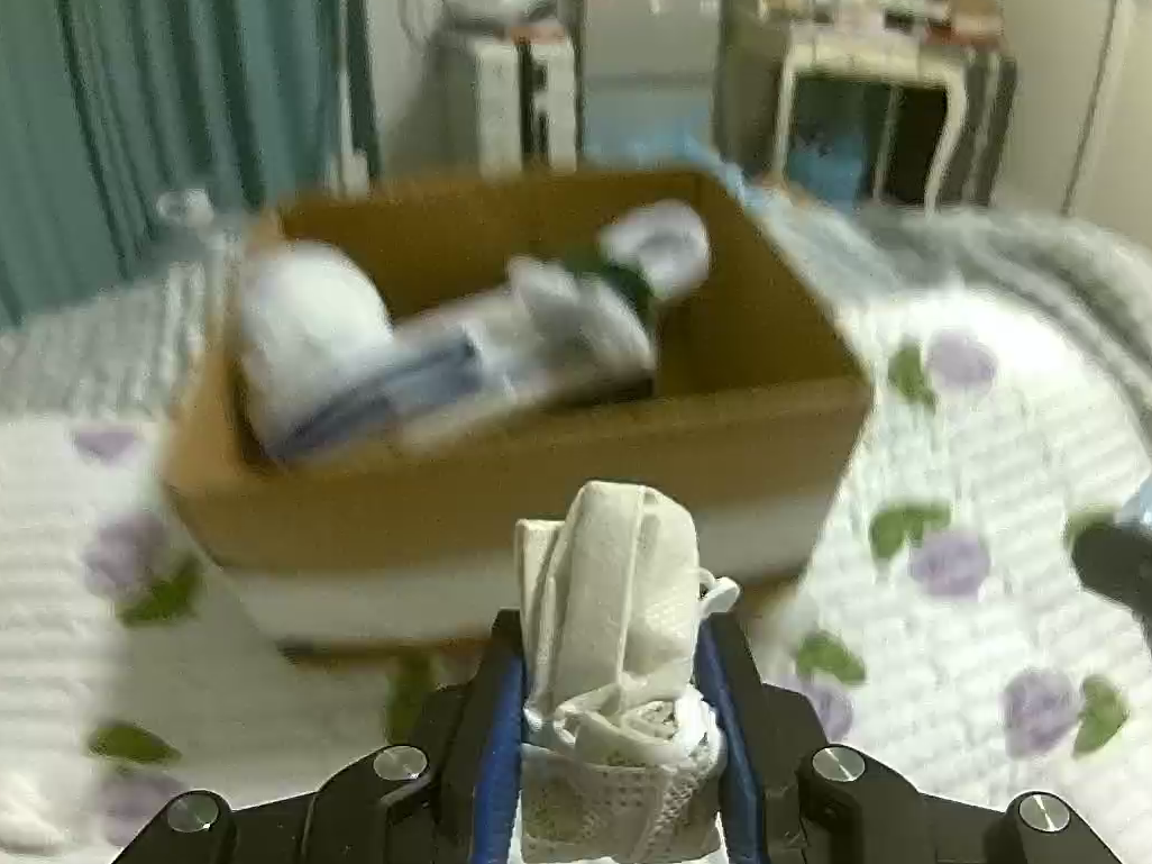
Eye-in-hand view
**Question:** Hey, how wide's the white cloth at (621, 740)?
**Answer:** 1 inch

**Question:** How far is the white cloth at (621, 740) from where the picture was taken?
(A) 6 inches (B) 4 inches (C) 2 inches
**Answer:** B

